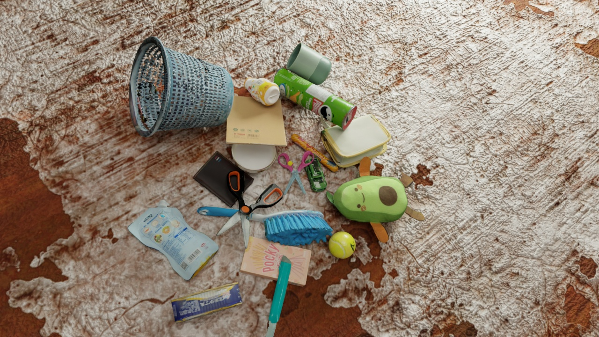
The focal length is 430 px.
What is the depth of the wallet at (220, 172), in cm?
107.5
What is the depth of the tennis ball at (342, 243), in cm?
103.9
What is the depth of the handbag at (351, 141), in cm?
117.5
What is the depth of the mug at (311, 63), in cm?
121.3
